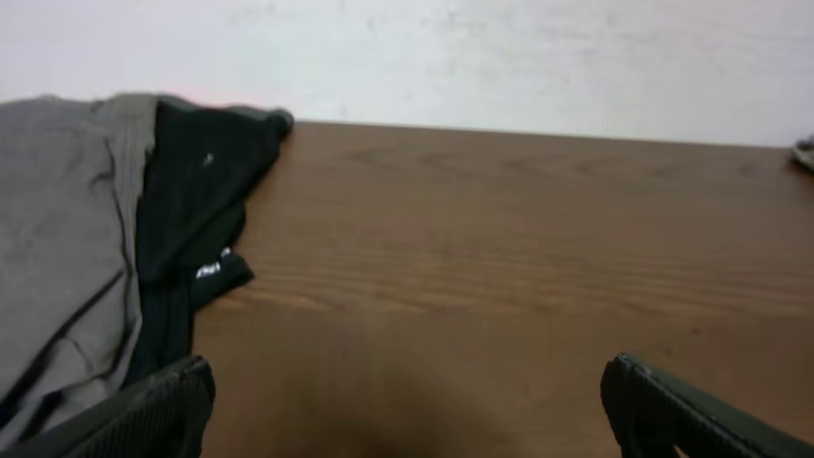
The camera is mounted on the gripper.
Q1. If this photo were printed and then turned round through a full circle, which side would the grey cloth at pixel (74, 144) be on, left or right?
A1. left

Q2. Looking at a transparency of this image from the side where it reads correctly, is the black garment at pixel (216, 153) to the right or left?
A2. left

Q3. If the image were rotated by two quarter turns, would the black garment at pixel (216, 153) sit on the left or right?
A3. right

